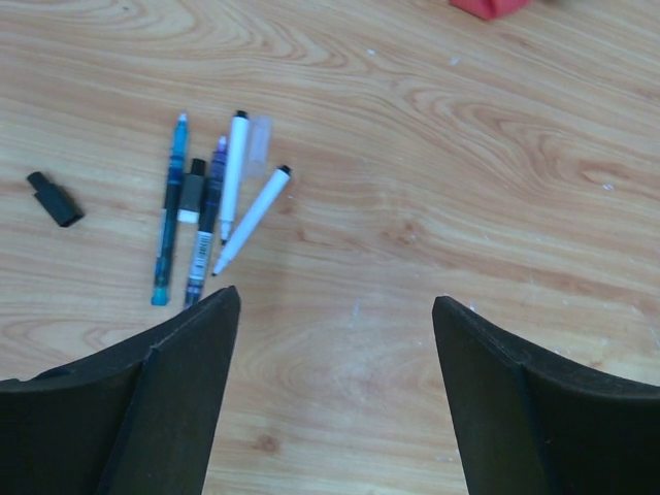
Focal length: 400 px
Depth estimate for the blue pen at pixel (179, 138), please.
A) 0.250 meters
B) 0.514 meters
A
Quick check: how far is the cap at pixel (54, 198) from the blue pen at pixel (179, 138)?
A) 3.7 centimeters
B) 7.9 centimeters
B
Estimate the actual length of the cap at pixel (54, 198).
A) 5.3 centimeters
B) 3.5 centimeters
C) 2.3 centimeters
B
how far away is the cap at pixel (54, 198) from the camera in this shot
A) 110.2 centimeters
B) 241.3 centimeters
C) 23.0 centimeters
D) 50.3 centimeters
C
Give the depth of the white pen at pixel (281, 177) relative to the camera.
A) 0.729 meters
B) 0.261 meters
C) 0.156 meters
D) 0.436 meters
B
